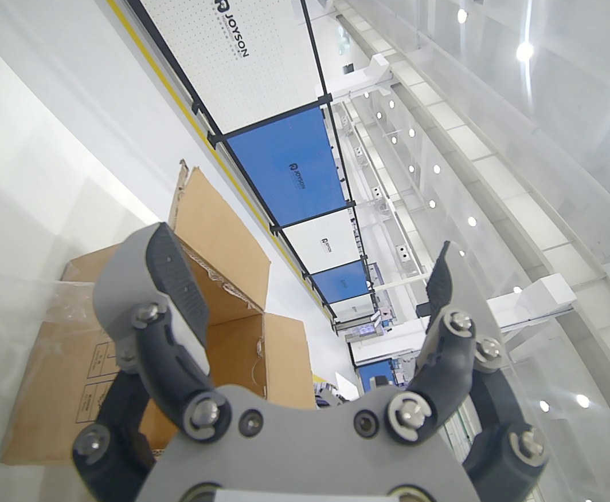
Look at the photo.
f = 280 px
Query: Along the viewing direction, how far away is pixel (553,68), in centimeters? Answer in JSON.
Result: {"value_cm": 322.7}
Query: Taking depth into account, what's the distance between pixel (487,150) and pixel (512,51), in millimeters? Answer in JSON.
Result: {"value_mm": 1694}
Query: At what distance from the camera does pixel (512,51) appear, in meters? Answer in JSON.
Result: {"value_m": 3.686}
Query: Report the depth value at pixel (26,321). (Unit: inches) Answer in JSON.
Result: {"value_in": 12.1}
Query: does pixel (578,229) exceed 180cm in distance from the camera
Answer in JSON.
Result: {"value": true}
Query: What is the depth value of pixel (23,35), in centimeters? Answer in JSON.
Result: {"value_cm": 93.0}
